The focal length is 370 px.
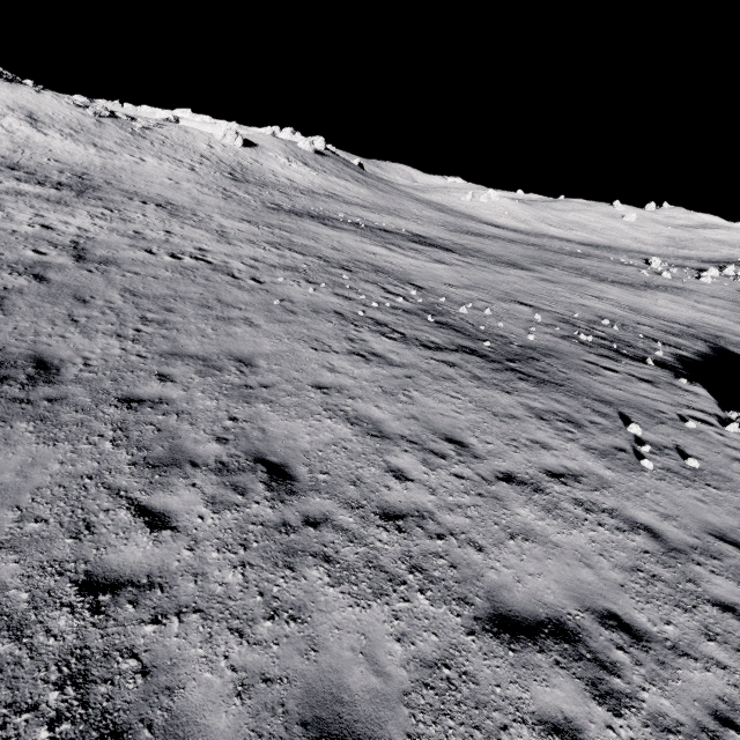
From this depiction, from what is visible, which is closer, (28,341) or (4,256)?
(28,341)

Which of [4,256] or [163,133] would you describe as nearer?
[4,256]

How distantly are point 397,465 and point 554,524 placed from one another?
310 centimetres

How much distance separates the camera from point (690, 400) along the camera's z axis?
44.1ft

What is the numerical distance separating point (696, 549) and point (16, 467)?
39.0 feet

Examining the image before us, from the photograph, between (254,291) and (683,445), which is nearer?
(683,445)

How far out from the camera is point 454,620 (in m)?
5.02

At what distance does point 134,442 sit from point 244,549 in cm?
309

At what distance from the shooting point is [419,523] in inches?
250

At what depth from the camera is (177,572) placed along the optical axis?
4848 mm

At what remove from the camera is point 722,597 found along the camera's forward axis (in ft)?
20.3

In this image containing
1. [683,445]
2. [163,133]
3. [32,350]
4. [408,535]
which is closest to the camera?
[408,535]

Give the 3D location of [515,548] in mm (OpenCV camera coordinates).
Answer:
(2459, 3027, 6270)

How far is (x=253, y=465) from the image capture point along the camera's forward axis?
676 cm

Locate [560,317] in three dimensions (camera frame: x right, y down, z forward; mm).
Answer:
(10514, -2908, 20453)

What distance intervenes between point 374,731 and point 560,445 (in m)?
7.37

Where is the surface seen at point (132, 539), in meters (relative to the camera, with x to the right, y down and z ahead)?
(-3.29, 2.34, 5.12)

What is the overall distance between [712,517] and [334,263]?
18.5 meters

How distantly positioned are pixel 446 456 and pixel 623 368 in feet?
37.3

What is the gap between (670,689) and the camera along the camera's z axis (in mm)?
4797

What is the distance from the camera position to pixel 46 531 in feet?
16.4

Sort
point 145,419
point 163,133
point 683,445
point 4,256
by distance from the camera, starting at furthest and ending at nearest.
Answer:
point 163,133 > point 4,256 > point 683,445 > point 145,419

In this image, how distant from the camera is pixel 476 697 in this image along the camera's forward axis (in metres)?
4.29
